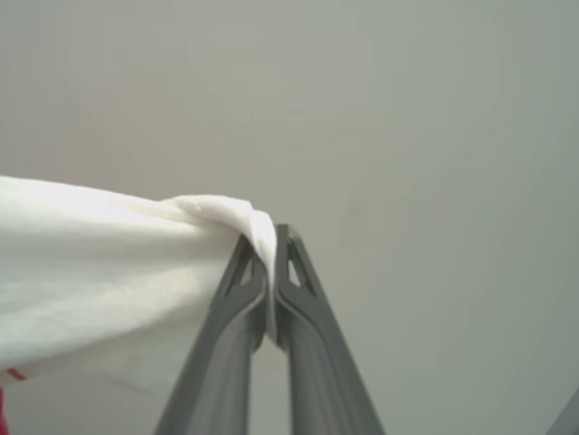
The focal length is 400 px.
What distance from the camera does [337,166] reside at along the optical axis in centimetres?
33.4

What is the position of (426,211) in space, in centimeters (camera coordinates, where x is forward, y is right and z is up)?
(34.8, 11.7, 0.6)

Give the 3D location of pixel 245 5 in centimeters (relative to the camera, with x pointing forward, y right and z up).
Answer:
(28.5, -3.3, 16.0)

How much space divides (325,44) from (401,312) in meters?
0.254

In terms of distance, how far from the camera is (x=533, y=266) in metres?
0.367

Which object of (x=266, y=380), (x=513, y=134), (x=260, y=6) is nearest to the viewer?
(x=260, y=6)

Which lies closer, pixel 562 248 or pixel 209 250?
pixel 209 250

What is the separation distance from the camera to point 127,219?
0.325 ft

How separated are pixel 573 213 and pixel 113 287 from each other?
375 mm

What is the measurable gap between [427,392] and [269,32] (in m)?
0.383

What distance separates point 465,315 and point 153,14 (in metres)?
0.382

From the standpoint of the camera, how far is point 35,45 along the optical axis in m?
0.299

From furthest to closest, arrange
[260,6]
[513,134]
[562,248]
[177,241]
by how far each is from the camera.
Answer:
[562,248], [513,134], [260,6], [177,241]

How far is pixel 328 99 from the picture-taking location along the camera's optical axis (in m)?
0.313

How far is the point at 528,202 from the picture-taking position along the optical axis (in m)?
0.342

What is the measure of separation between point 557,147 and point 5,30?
1.504ft

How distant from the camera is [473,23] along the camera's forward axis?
0.287m

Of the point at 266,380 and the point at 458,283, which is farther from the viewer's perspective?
the point at 266,380

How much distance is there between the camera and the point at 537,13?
11.16 inches

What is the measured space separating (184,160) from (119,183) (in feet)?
0.217

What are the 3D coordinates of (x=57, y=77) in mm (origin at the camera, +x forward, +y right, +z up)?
(308, -195, 118)

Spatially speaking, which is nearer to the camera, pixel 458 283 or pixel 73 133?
pixel 73 133

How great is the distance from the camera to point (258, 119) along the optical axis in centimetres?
32.0
